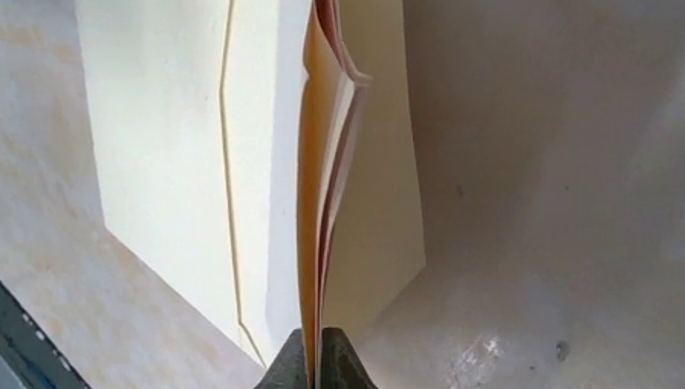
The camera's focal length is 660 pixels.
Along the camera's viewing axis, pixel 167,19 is 205 millimeters out.
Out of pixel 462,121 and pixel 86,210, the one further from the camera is pixel 86,210.
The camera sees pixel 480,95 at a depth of 141 millimeters.
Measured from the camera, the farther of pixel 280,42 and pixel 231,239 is pixel 231,239.
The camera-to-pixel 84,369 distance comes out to 428 millimeters.
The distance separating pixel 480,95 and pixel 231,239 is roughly 117 millimeters.
